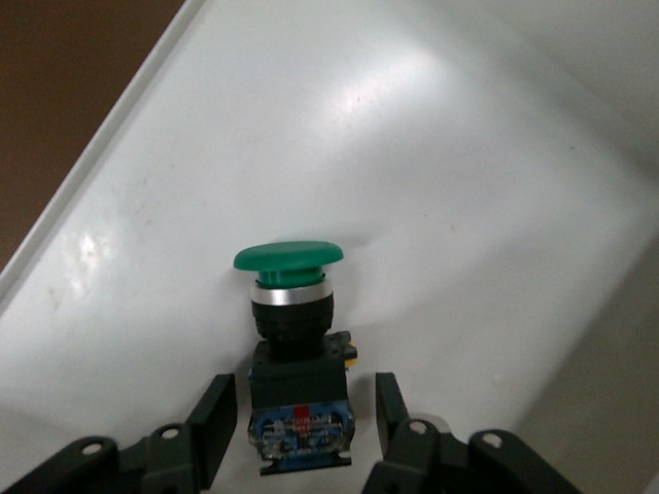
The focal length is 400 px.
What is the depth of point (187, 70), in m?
0.151
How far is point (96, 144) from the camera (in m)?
0.150
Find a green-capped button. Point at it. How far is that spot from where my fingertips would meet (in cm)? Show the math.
Where the fingertips would meet: at (305, 393), depth ≈ 16.4 cm
Green-capped button: at (286, 265), depth ≈ 12.2 cm
Ahead = object depth − fingertip depth = 12.2 − 16.4 = -4.2 cm
Right of the fingertips ≈ -0.3 cm
Down from the fingertips ≈ -5.5 cm
Straight-line distance = √(ahead² + right² + down²) = √((-4.2)² + (-0.3)² + (-5.5)²) = 6.9 cm
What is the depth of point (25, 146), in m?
0.150
